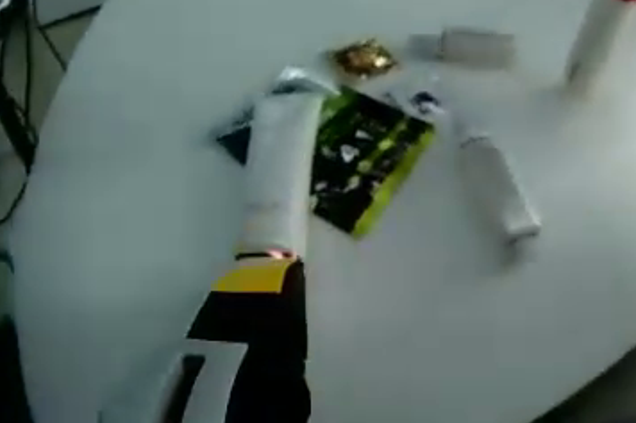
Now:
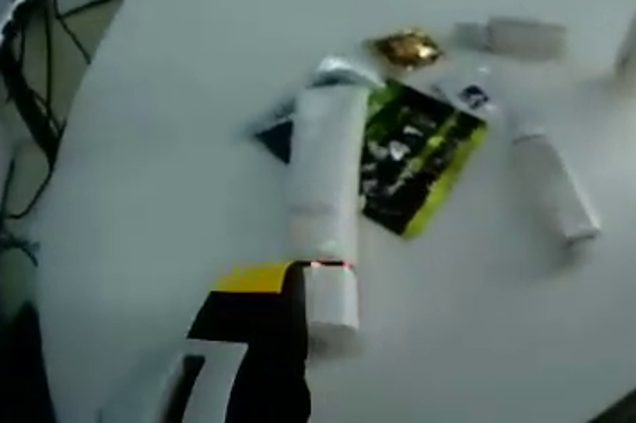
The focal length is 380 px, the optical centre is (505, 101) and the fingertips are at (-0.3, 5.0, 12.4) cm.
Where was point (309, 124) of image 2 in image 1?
[267, 129]
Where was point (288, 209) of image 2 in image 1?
[244, 210]
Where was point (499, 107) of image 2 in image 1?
[447, 112]
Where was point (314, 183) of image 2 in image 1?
[269, 184]
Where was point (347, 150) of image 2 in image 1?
[301, 154]
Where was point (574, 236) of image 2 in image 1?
[516, 233]
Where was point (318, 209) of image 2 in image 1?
[272, 209]
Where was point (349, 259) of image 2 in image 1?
[300, 257]
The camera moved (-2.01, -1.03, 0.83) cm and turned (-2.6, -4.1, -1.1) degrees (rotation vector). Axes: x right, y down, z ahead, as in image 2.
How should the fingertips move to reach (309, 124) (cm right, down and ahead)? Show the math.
Same point in image 1: (267, 129)
Lens distortion: too large to triangulate
Depth ≈ 24.0 cm
Right of the camera ≈ -13.6 cm
Down from the camera ≈ 1.6 cm
Offset = (right, down, depth) − fingertips = (-13.6, 1.6, 24.0) − (-0.3, 5.0, 12.4) = (-13.3, -3.4, 11.6) cm
Is that point where the fingertips would close? no
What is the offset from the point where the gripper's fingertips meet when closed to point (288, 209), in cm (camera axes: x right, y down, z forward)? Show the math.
Same point in image 1: (244, 210)
Lens distortion: too large to triangulate
Depth ≈ 18.9 cm
Right of the camera ≈ -12.6 cm
Down from the camera ≈ 6.3 cm
Offset = (right, down, depth) − fingertips = (-12.6, 6.3, 18.9) − (-0.3, 5.0, 12.4) = (-12.3, 1.3, 6.5) cm
Is that point where the fingertips would close? no
